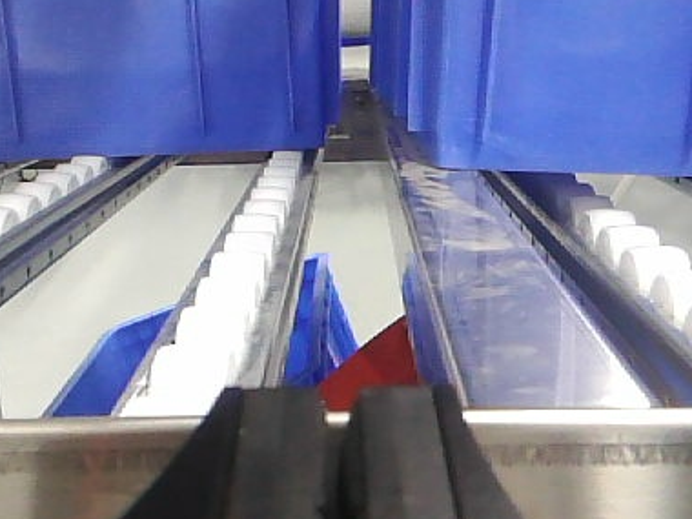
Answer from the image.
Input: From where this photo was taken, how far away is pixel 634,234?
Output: 37.9 centimetres
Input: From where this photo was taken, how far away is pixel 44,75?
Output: 63.7 centimetres
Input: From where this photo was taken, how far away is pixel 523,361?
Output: 24.5 centimetres
